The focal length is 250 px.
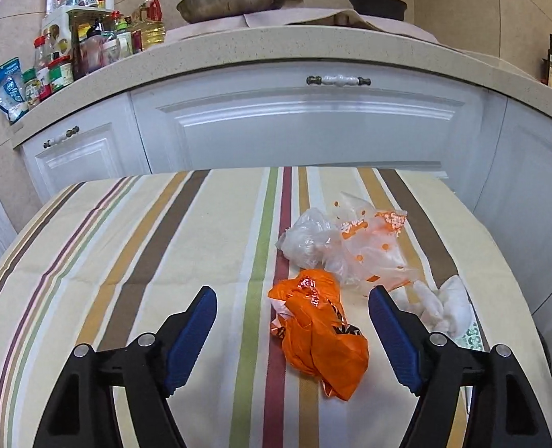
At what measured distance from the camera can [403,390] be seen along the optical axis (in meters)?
0.117

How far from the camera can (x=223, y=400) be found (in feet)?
0.416

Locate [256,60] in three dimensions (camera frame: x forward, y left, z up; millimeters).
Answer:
(349, 37, 274)

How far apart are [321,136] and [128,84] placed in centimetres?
39.0

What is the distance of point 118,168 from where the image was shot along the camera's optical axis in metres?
0.448

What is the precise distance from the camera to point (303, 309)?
0.412 feet

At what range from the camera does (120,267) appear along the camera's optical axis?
0.224 meters

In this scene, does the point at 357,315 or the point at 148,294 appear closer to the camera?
the point at 357,315

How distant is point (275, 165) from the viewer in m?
0.496

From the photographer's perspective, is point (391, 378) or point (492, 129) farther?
point (492, 129)

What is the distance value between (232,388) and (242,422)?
0.025 m

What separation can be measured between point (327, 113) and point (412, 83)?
0.644 feet

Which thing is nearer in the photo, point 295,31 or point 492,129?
point 295,31

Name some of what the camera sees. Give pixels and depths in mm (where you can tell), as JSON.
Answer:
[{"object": "clear plastic bag", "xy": [304, 241]}, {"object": "green-printed paper slip", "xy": [470, 335], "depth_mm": 127}, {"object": "crumpled orange plastic bag", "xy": [321, 341], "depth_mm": 114}, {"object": "striped tablecloth", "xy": [131, 248], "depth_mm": 247}, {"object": "dark pot", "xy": [377, 6]}]

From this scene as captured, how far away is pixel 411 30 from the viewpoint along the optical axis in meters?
0.424

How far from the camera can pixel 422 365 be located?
59 millimetres

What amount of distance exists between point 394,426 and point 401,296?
0.347 ft

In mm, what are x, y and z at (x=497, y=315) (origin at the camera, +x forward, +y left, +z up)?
(138, -189, -80)
